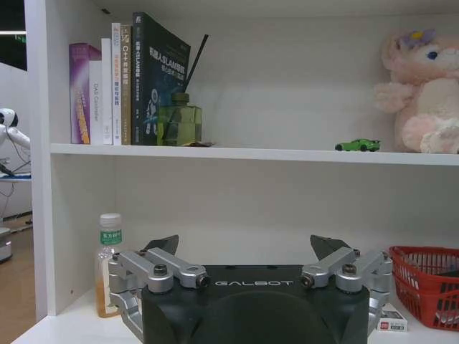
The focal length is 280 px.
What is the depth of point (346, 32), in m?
0.67
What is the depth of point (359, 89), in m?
0.68
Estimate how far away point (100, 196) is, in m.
0.70
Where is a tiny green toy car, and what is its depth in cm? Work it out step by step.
Pixel: (358, 145)
Edges: (336, 145), (380, 145)
Size in pixels = 380 - 336 = 44 px
Actual size ≈ 8.0 cm
Distance from the camera = focal length * actual size / size in pixels = 280 * 8.0 / 44 = 50.9 cm
